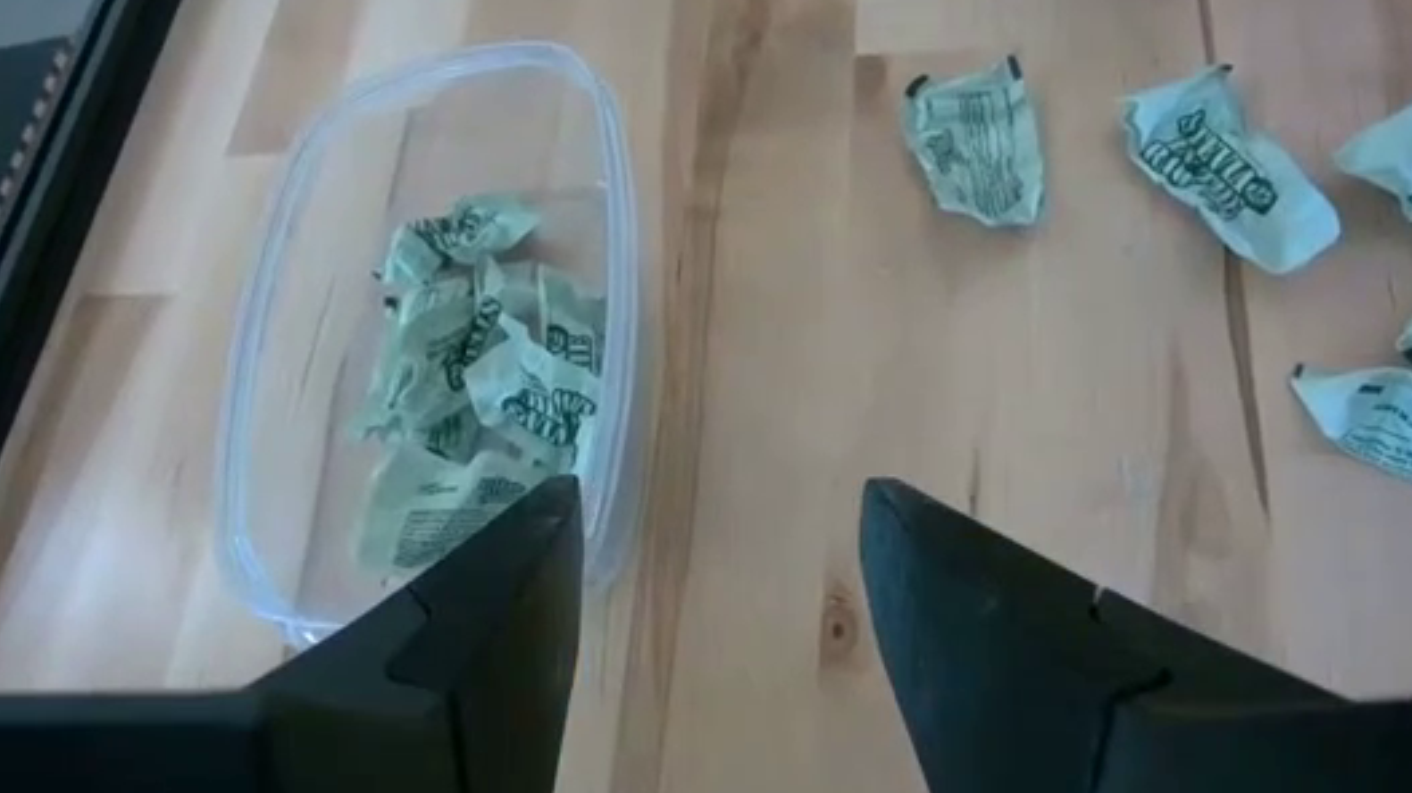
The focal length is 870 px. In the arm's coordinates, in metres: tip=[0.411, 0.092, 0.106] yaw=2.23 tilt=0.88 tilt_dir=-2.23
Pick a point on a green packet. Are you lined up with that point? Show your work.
Green packet: pixel (1207, 156)
Spot straight below the gripper: (822, 647)
Offset right in the picture ≈ 0.099 m
Offset up in the picture ≈ 0.099 m
Picture right, in the arm's axes = (cos(yaw), sin(yaw)) = (cos(2.23), sin(2.23)) = (-0.612, 0.790)
Picture up, in the arm's axes = (-sin(yaw), cos(yaw)) = (-0.790, -0.612)
Move = offset right × picture right + offset up × picture up = 0.099 × (-0.612, 0.790) + 0.099 × (-0.790, -0.612) = (-0.139, 0.018) m
Goal = tip + move = (0.411, 0.092) + (-0.139, 0.018) = (0.272, 0.110) m
Length of the move = √((-0.139)² + 0.018²) = 0.140 m
Lined up (within 0.02 m)? 0.140 ≥ 0.02, so no
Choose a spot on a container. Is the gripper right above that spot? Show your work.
Container: pixel (491, 119)
Spot straight below the gripper: (822, 647)
Offset right in the picture ≈ -0.085 m
Offset up in the picture ≈ 0.165 m
Picture right, in the arm's axes = (cos(yaw), sin(yaw)) = (cos(2.23), sin(2.23)) = (-0.612, 0.790)
Picture up, in the arm's axes = (-sin(yaw), cos(yaw)) = (-0.790, -0.612)
Move = offset right × picture right + offset up × picture up = -0.085 × (-0.612, 0.790) + 0.165 × (-0.790, -0.612) = (-0.078, -0.168) m
Goal = tip + move = (0.411, 0.092) + (-0.078, -0.168) = (0.333, -0.076) m
Length of the move = √((-0.078)² + (-0.168)²) = 0.185 m
Lined up (within 0.02 m)? 0.185 ≥ 0.02, so no
